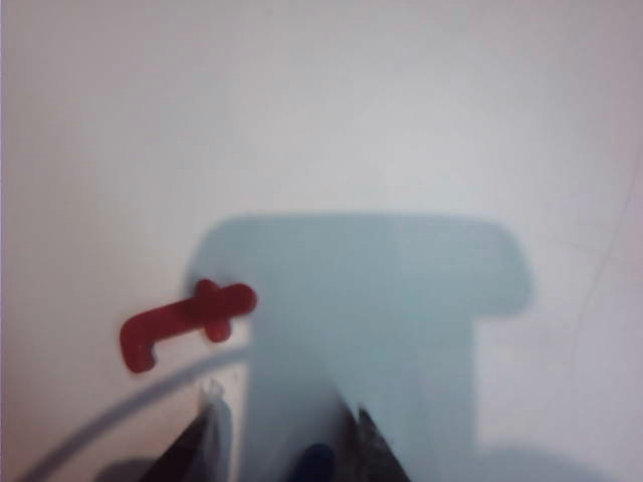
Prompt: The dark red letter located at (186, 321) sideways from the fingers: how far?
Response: 0.9 in left

